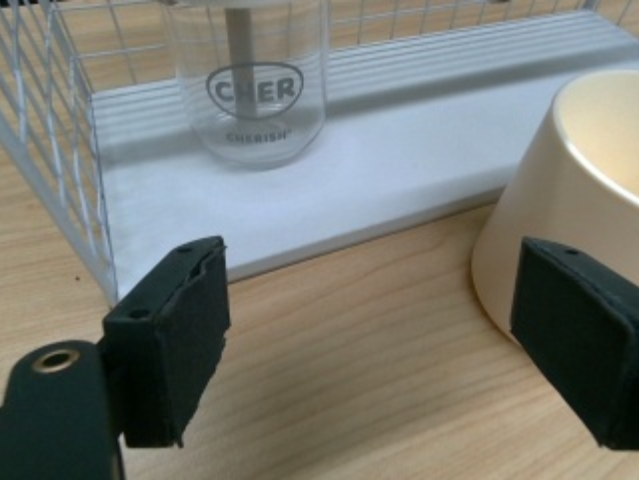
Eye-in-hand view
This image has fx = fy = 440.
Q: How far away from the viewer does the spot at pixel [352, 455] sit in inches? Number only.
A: 6.2
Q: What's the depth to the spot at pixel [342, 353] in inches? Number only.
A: 7.2
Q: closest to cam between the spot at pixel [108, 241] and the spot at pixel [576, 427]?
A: spot at pixel [576, 427]
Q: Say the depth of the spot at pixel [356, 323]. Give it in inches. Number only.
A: 7.5
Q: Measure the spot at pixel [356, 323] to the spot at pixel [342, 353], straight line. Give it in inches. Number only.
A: 0.6
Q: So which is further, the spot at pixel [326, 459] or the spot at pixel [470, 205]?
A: spot at pixel [470, 205]
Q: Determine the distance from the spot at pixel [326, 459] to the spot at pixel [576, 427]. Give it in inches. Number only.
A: 3.9
